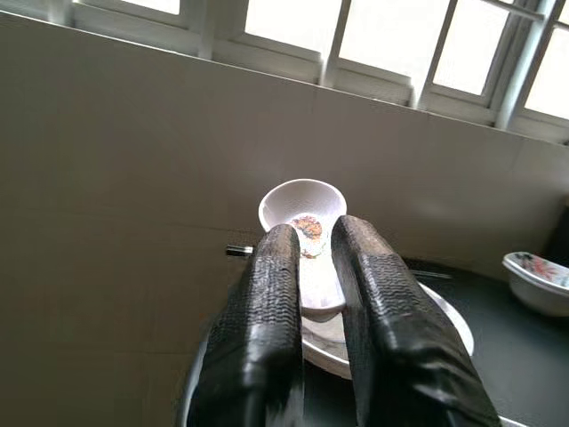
Prompt: Which of the two, the white spoon near column 304, row 221 or point column 219, row 25, is further from the camera?
A) point column 219, row 25
B) the white spoon near column 304, row 221
Response: A

Prompt: Estimate the distance between the camera and point column 87, row 52.
A) 66in
B) 17in
C) 8in
D) 33in
Response: B

Prompt: For point column 479, row 388 and point column 513, row 15, which is farther from the camera?
A) point column 479, row 388
B) point column 513, row 15
Response: B

Prompt: Give me the depth of point column 345, row 76.
A) 111in
B) 23in
C) 51in
D) 242in
Response: B

